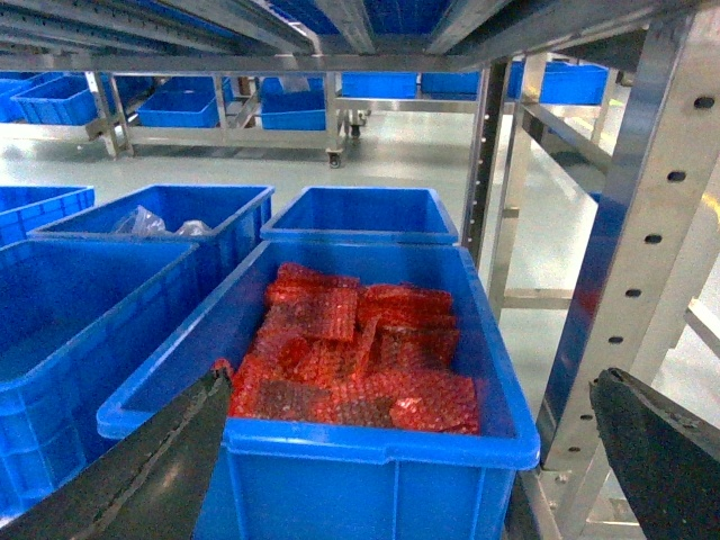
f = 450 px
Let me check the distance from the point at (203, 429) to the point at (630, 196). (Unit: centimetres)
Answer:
34.8 centimetres.
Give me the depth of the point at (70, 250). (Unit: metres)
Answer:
0.785 metres.
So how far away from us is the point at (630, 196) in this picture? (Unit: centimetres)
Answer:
33.3 centimetres.
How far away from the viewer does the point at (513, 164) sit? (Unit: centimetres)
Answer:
94.9 centimetres.
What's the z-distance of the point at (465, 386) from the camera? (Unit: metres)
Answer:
0.534 metres.
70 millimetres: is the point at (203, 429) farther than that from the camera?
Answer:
Yep.
